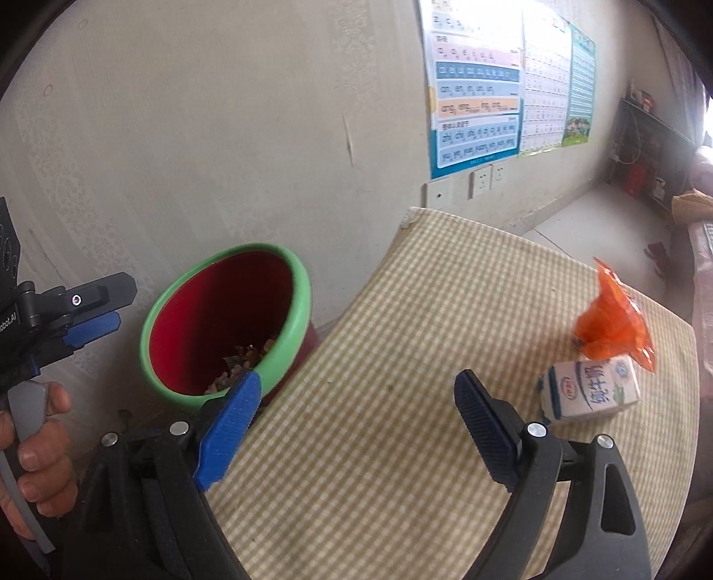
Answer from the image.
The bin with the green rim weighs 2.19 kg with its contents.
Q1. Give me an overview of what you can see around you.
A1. I see a table with a checked covering, holding a small carton and a crumpled orange wrapper. A green-rimmed bin with a red inside stands beside it against a pale wall, and posters hang on the wall further along. Parts of grippers and a person's hand are also in view.

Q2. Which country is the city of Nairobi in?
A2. Nairobi is in Kenya.

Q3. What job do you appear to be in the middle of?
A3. I seem to be clearing rubbish off a table and into a bin.

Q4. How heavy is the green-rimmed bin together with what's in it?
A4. 2.19 kg

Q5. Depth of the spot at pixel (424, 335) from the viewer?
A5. Estimated at 272 mm.

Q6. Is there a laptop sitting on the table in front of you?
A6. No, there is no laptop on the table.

